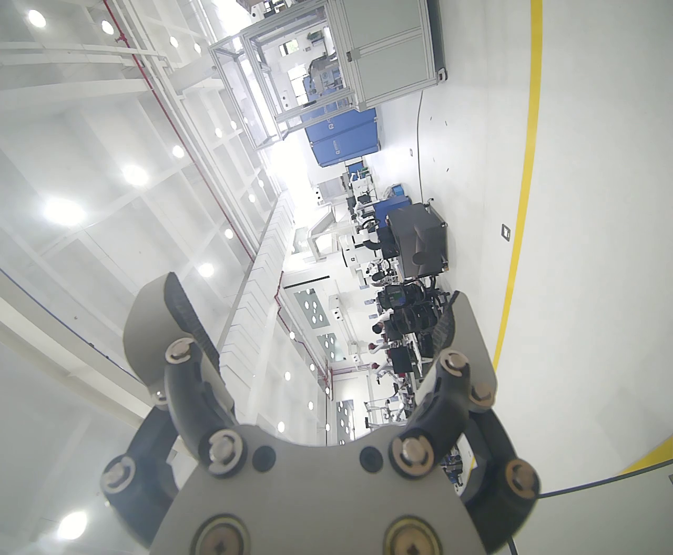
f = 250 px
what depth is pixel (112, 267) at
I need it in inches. 143.4 inches.
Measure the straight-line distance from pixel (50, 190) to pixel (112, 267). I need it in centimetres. 125.1 centimetres.
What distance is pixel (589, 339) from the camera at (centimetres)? 109.3 centimetres.
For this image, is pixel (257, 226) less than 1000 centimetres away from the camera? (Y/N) Y.
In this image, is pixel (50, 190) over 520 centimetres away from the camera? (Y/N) N.
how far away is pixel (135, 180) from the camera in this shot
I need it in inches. 161.7 inches.
